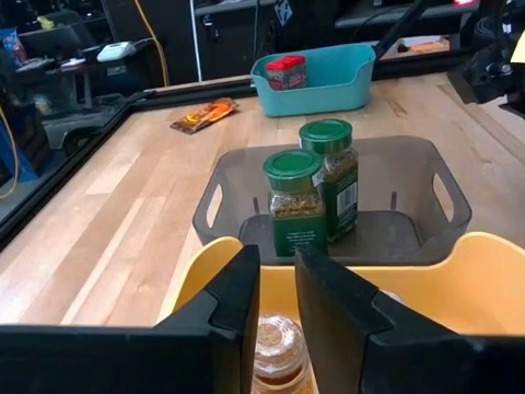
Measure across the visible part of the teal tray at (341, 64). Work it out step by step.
True size ≈ 19.0 cm
Edges: (255, 87), (371, 74)
Size in pixels = √((371 − 255)² + (87 − 74)²) = 117 px
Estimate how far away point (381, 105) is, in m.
0.608
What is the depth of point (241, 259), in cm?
9.1
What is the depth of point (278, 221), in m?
0.276
